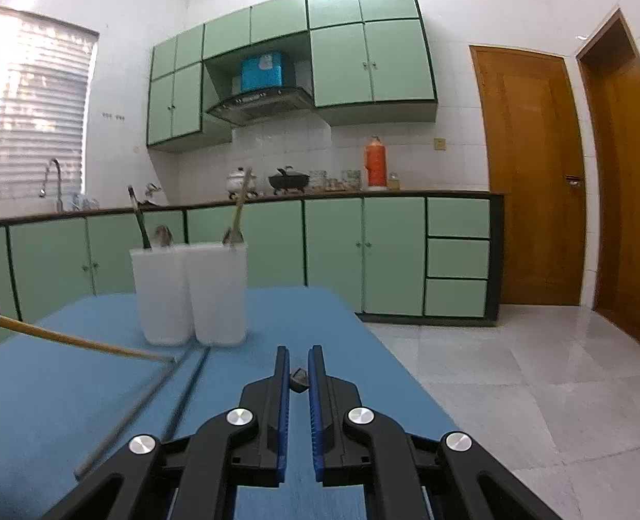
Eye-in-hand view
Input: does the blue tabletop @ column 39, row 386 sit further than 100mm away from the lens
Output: yes
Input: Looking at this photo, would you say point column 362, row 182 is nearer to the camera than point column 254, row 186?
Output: yes
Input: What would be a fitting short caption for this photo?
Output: Robot gripper in a kitchen
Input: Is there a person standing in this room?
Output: No, nobody is visible.
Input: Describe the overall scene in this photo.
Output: A dark robot gripper reaches over a blue table holding two white containers with utensils and several long, thin sticks or rods. Behind it is a kitchen with green cabinets, a range hood, and pots and an orange flask on the counter. There is a window with a blind on the left, and brown doors and a pale tiled floor on the right.
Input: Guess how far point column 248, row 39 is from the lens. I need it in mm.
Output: 1938mm
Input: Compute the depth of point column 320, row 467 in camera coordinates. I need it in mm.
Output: 59mm
